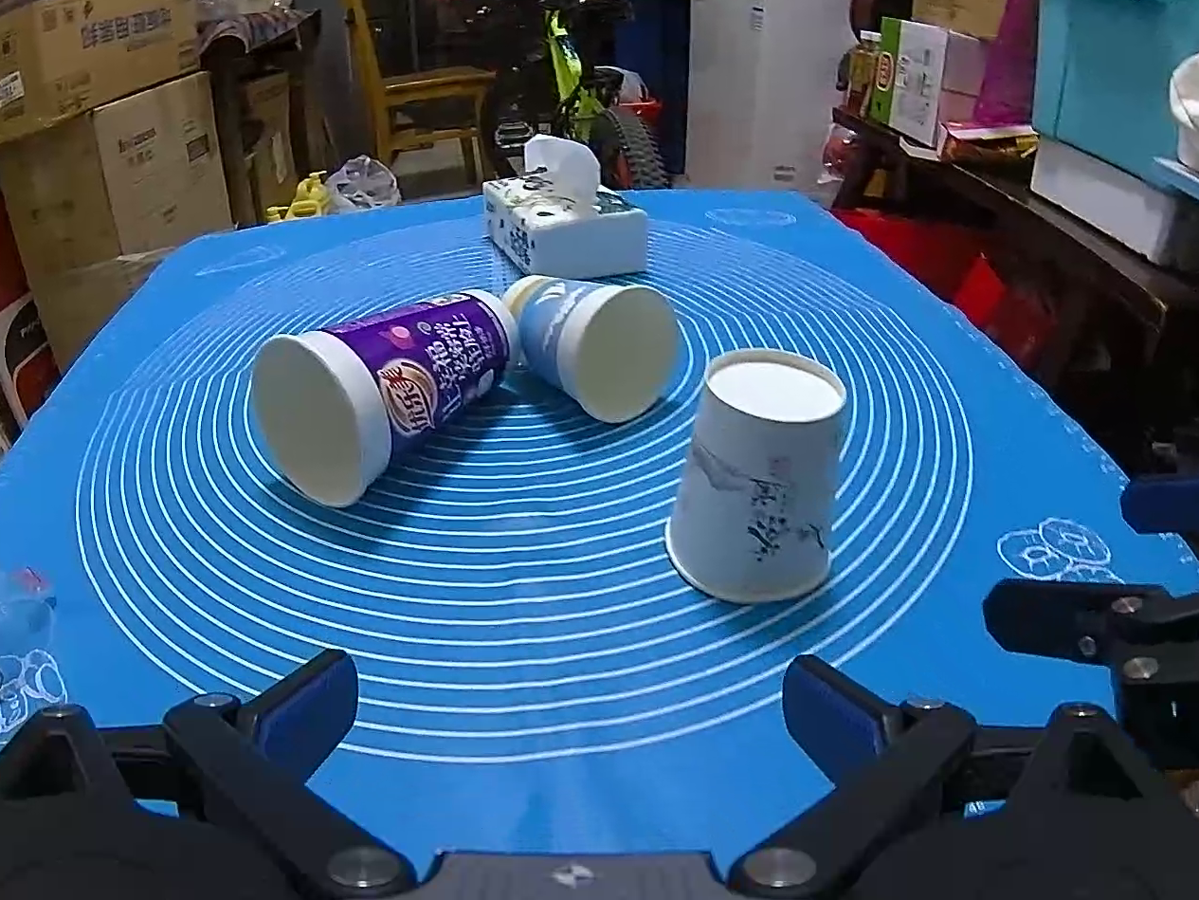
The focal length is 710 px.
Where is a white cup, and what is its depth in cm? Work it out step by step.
Pixel: (750, 524)
Opposite edges: (741, 602), (769, 350)
Span in pixels = sqrt((769 - 741)^2 + (602 - 350)^2) = 254 px
Real span ≈ 9.6 cm
Depth = focal length * real span / span in pixels = 710 * 9.6 / 254 = 26.8 cm
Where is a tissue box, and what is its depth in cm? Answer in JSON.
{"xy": [538, 229], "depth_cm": 46.8}
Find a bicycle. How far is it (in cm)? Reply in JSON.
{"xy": [528, 27], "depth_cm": 140.2}
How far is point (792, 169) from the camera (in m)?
1.506
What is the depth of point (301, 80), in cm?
165.5
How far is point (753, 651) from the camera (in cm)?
24.9
